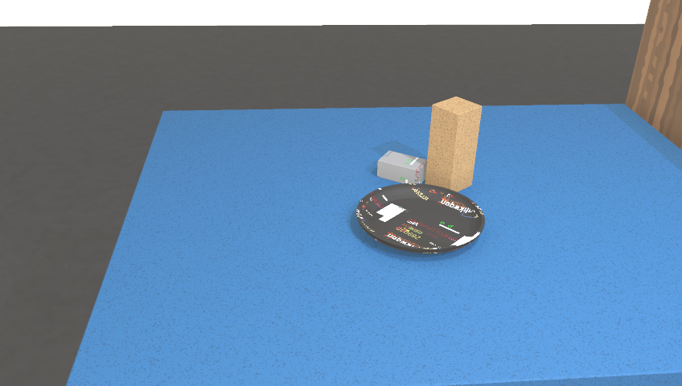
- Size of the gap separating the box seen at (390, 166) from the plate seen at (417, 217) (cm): 2.7
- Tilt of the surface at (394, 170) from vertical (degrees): 0
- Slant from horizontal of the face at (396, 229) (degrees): 0
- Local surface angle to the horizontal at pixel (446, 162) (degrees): 90
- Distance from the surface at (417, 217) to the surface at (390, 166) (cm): 14.2
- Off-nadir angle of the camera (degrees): 61
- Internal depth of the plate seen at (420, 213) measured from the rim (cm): 1.7
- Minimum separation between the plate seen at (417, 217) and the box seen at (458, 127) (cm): 1.6
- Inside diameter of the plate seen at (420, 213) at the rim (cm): 19.1
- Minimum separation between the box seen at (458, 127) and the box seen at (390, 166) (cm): 0.6
